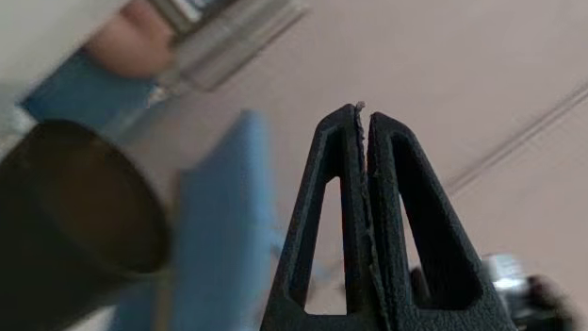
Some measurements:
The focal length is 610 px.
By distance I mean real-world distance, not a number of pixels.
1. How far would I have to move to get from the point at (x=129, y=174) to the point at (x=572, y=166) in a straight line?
Best guess: 920 millimeters.
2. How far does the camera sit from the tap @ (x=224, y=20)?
I'd estimate 221 millimeters.
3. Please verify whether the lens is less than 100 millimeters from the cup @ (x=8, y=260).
No
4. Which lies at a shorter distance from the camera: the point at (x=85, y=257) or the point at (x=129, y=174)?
Should be the point at (x=85, y=257).
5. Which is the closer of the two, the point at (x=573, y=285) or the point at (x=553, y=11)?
Closer: the point at (x=553, y=11)
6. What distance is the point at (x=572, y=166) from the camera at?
Close to 1030 millimeters.
